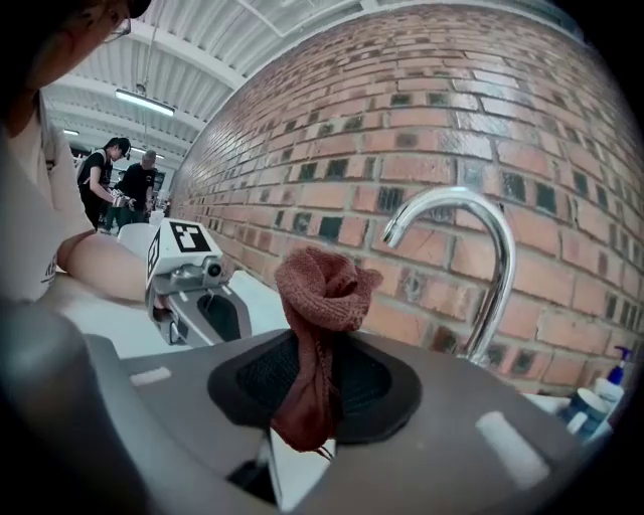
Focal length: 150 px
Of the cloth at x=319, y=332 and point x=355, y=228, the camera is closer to the cloth at x=319, y=332.
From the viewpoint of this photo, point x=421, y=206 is 0.127 meters away.
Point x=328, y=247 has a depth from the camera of 0.284 meters.
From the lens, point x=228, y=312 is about 0.159 meters away.
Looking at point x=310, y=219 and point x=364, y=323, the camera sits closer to point x=364, y=323.
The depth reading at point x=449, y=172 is 0.178 meters.
